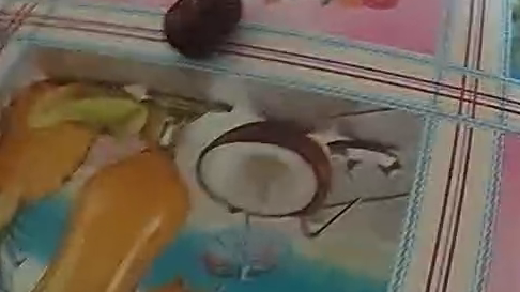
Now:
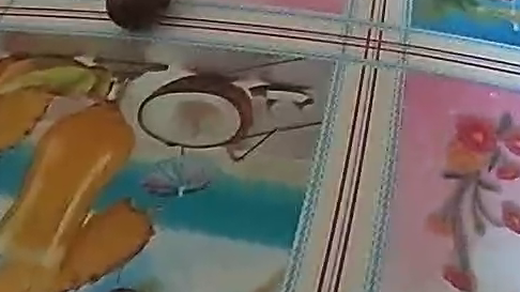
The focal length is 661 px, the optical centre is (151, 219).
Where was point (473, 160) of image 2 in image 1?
out of view
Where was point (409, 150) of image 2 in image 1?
[505, 237]
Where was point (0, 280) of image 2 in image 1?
out of view
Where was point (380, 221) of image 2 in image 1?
out of view
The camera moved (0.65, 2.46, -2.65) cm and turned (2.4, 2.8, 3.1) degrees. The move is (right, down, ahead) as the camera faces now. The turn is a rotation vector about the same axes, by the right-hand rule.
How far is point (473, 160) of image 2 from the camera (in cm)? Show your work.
Same point in image 1: out of view, so can't triangulate
Depth: about 16.3 cm
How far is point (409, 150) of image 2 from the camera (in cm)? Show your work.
Same point in image 1: (505, 237)
Lens distortion: too large to triangulate
Depth: about 16.8 cm
